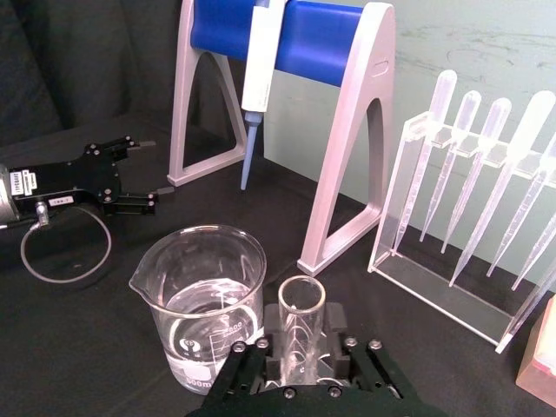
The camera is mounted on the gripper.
quick q: the spot at (x=158, y=45) farther from cam than the spot at (x=30, y=107)? Answer yes or no.
yes
How much more distant from the viewpoint is the spot at (x=338, y=229) than the spot at (x=445, y=340)?
113mm
What's the length of the vector from the spot at (x=22, y=182) to the spot at (x=319, y=251)?
311mm
Please report the distance between the lens and the spot at (x=81, y=315).
351mm
At what distance from the camera does the spot at (x=22, y=182) appear?
331mm
How far apart, point to point, are the spot at (x=158, y=45) and the spot at (x=445, y=340)?
781mm
